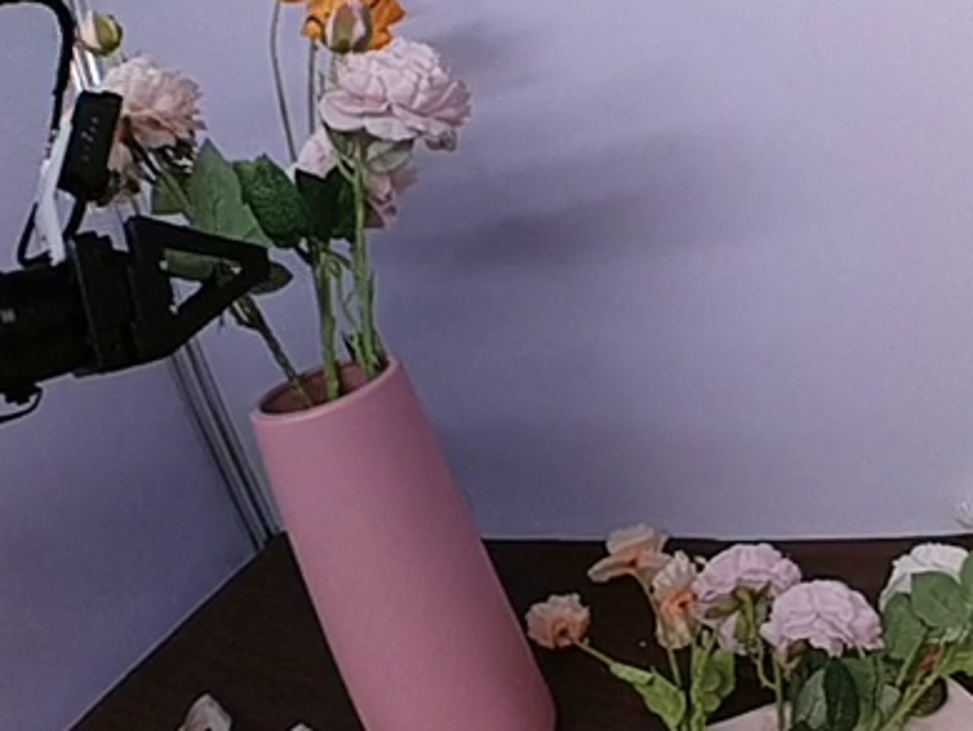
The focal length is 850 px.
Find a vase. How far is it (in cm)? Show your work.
Pixel: (438, 667)
Opposite edges: (318, 617), (484, 547)
Span in pixels = sqrt((484 - 318)**2 + (617 - 547)**2) = 180 px
Actual span ~ 10.3 cm
Depth = focal length * actual span / span in pixels = 850 * 10.3 / 180 = 48.6 cm
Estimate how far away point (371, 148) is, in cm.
41.1
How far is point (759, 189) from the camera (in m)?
0.584
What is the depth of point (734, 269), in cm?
61.6
